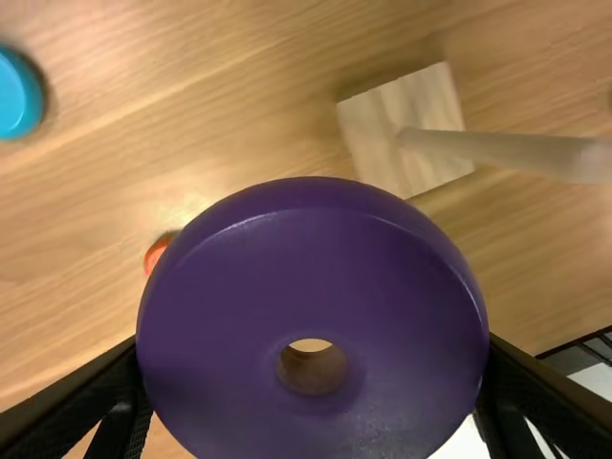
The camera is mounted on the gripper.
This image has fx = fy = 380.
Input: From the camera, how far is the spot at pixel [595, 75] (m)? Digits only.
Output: 0.288
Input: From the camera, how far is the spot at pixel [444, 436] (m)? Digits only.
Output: 0.082
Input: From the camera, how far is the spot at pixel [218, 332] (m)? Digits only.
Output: 0.072
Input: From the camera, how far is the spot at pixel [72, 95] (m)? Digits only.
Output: 0.262
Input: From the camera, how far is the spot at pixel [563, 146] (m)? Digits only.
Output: 0.125
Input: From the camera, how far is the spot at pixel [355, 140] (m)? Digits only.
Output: 0.268
